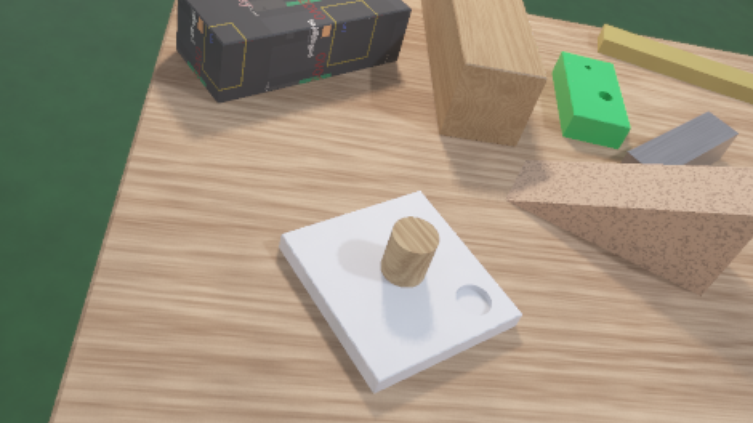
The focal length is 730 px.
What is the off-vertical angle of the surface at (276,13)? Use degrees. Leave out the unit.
90
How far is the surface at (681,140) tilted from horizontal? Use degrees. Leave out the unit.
0
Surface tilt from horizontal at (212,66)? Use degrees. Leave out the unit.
90
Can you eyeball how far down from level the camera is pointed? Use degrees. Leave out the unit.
45
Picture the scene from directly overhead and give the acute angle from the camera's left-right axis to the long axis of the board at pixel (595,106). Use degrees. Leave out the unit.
85
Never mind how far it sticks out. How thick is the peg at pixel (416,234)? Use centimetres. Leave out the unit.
2
